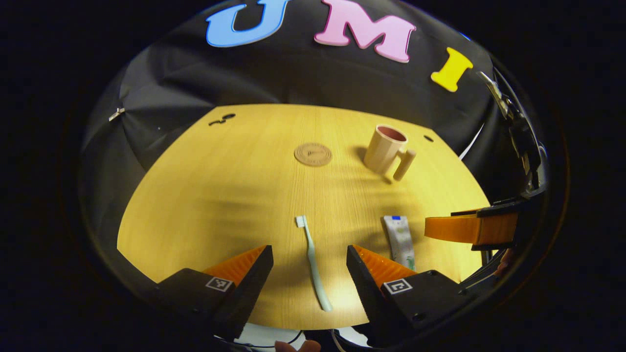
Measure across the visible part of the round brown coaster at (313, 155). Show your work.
Actual span ≈ 9.4 cm
Edges: (293, 154), (331, 154)
Span in the image = 331 - 293 = 38 px
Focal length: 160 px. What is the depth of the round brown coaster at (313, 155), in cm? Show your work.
Distance from the camera = focal length × actual span / span in the image = 160 × 9.4 / 38 = 39.6 cm
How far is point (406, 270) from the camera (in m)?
0.080
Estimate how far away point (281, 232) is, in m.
0.232
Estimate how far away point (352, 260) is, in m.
0.120
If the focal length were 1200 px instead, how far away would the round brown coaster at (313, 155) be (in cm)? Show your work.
Distance from the camera = focal length × actual span / span in the image = 1200 × 9.4 / 38 = 296.8 cm
